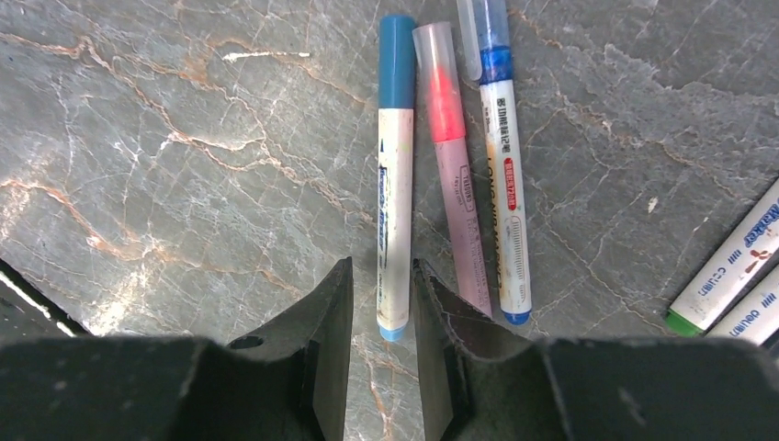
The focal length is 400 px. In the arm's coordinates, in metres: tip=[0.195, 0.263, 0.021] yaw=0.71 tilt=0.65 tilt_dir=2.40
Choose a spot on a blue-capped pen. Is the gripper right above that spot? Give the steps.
Blue-capped pen: pixel (395, 202)
Going straight down, the gripper lands at: (384, 260)
Error right in the image ~ 0.005 m
Error up in the image ~ 0.024 m
Image right, in the arm's axes = (cos(yaw), sin(yaw)) = (cos(0.71), sin(0.71)) = (0.758, 0.652)
Image up, in the arm's axes = (-sin(yaw), cos(yaw)) = (-0.652, 0.758)
Move = error right * image right + error up * image up = 0.005 * (0.758, 0.652) + 0.024 * (-0.652, 0.758) = (-0.012, 0.021) m
New position = tip + move = (0.195, 0.263) + (-0.012, 0.021) = (0.183, 0.284) m
Length of the move = sqrt((-0.012)**2 + 0.021**2) = 0.024 m
Lined up (within 0.02 m)? 0.024 >= 0.02, so no
